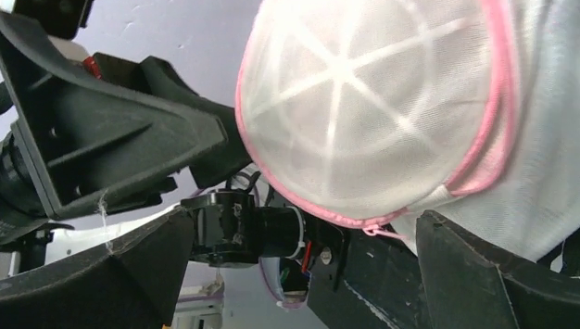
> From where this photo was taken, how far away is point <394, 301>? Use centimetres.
35.4 centimetres.
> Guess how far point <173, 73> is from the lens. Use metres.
0.297 metres.
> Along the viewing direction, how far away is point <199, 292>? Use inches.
30.7 inches.
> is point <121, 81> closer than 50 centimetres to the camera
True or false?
True.
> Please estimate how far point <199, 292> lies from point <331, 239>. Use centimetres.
43.0 centimetres.
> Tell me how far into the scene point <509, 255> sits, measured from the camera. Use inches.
3.7 inches.
